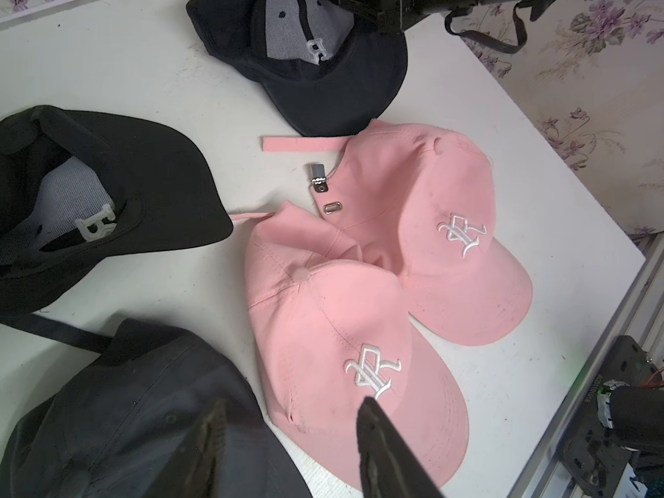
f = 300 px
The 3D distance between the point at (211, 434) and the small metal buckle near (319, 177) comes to 31 cm.
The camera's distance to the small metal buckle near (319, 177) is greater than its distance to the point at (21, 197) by 13 cm.
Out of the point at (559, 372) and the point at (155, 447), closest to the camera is the point at (155, 447).
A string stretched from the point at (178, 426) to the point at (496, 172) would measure 49 cm.
